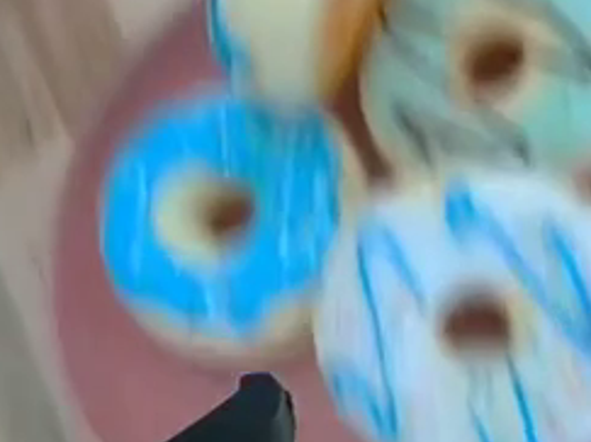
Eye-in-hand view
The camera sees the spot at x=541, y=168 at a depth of 201 mm.
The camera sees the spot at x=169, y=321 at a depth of 227 mm.
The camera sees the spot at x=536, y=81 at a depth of 208 mm.
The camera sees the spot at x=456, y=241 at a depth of 178 mm.
